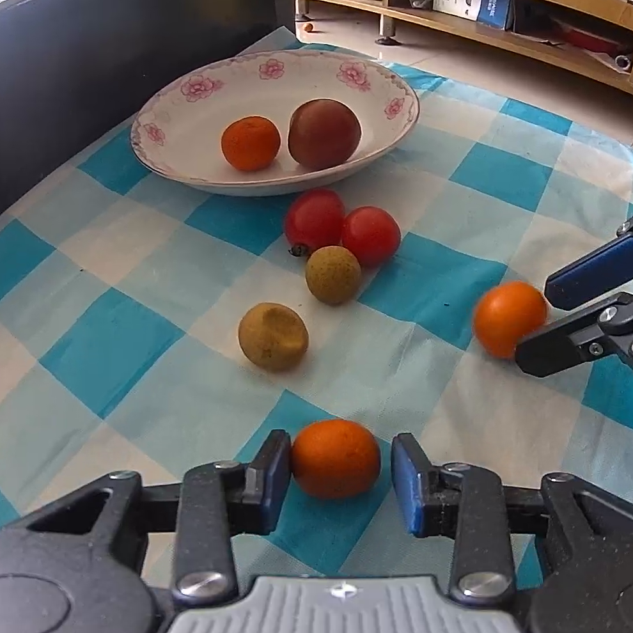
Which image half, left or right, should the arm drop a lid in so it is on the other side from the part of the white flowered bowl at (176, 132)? Right
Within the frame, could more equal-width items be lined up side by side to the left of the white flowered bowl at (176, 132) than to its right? No
